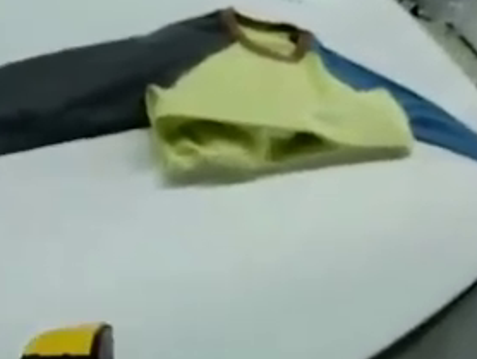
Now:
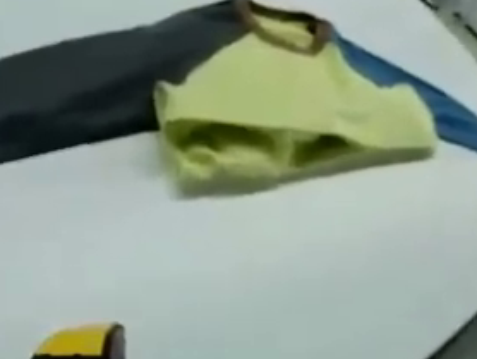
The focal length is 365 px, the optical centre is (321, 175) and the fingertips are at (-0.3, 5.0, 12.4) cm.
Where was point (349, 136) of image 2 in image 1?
[325, 134]
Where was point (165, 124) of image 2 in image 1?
[155, 121]
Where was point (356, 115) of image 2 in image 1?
[333, 116]
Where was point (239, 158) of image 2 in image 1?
[219, 151]
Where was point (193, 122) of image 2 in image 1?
[181, 118]
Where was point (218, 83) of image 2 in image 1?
[205, 87]
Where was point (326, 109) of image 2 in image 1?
[305, 110]
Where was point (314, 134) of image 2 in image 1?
[291, 132]
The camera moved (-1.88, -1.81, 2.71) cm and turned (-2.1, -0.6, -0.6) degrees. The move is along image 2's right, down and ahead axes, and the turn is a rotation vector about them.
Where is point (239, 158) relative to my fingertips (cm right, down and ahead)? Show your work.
In image 1: (219, 151)
Lens distortion: small
Corrected for the turn = (219, 151) rotated by (2.1, 0.6, 0.6) degrees = (223, 137)
Shift in y = 137 - 158 = -21 px
Pixels from centre = 137 - 175 = -38 px
Depth = (focal length · move down - pixels from centre · move ahead) / shift = (365 · (-1.81) - (-38) · 2.71) / (-21) = (-660.65 - (-102.98)) / (-21) = -557.67 / (-21) = 26.6 cm
Right of the camera = (x - centre x) · depth / focal length = (239 - 321) · 26.6 / 365 = -6.0 cm
Down from the camera = (y - centre y) · depth / focal length = (158 - 175) · 26.6 / 365 = -1.2 cm
From the fingertips = (right, down, depth) - fingertips = (-6.0, -1.2, 26.6) - (-0.3, 5.0, 12.4) = (-5.7, -6.2, 14.2) cm
Between the fingers? no
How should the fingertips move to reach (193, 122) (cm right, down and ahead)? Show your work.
In image 1: (181, 118)
Lens distortion: too large to triangulate
Depth ≈ 23.9 cm
Right of the camera ≈ -8.8 cm
Down from the camera ≈ -3.7 cm
From the fingertips = (right, down, depth) - fingertips = (-8.8, -3.7, 23.9) - (-0.3, 5.0, 12.4) = (-8.5, -8.7, 11.5) cm
Between the fingers? no
